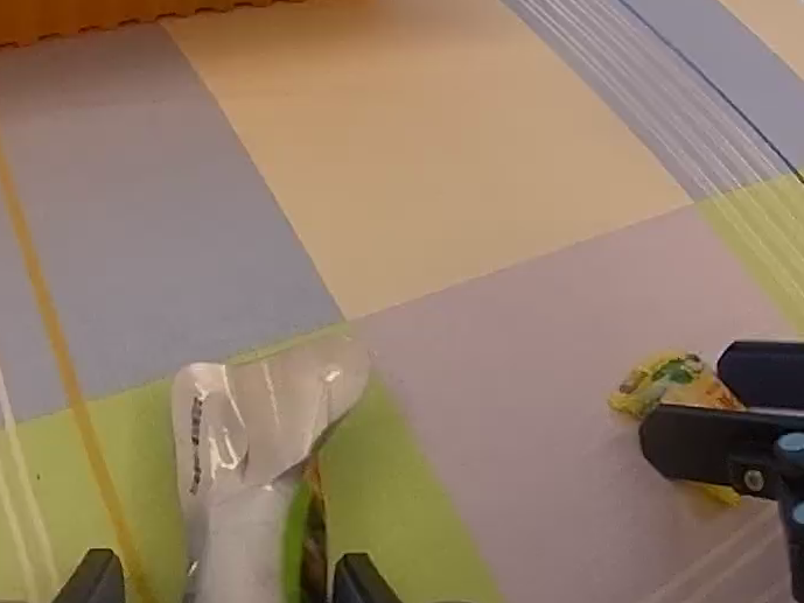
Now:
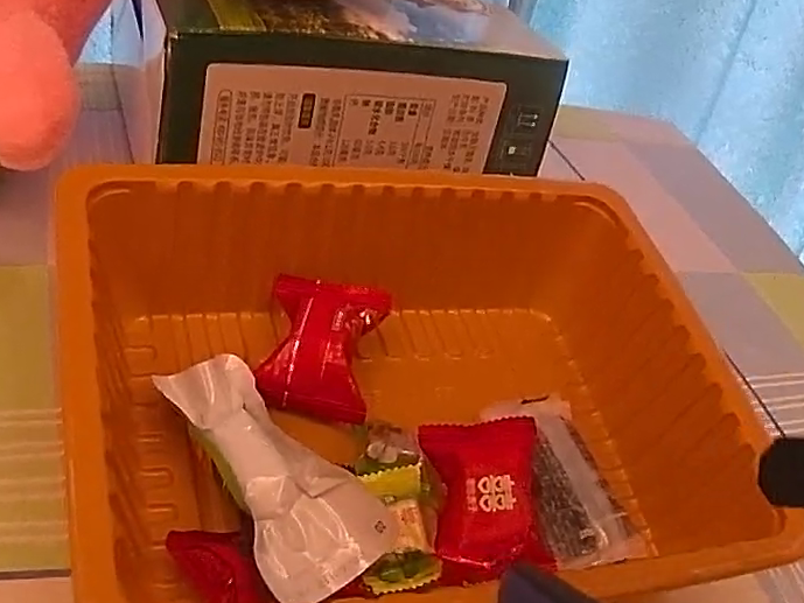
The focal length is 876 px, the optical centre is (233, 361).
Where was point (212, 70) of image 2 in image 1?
out of view
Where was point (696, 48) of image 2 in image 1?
out of view
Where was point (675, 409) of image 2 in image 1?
out of view
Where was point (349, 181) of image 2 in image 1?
out of view
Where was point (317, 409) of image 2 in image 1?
out of view
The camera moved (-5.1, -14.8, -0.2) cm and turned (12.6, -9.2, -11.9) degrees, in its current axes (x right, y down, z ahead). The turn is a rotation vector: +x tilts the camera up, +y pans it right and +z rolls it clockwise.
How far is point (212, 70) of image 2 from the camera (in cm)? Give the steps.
Same point in image 1: out of view, so can't triangulate
Estimated depth ~ 37.1 cm
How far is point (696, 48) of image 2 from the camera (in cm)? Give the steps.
Same point in image 1: out of view, so can't triangulate
Estimated depth ~ 67.9 cm
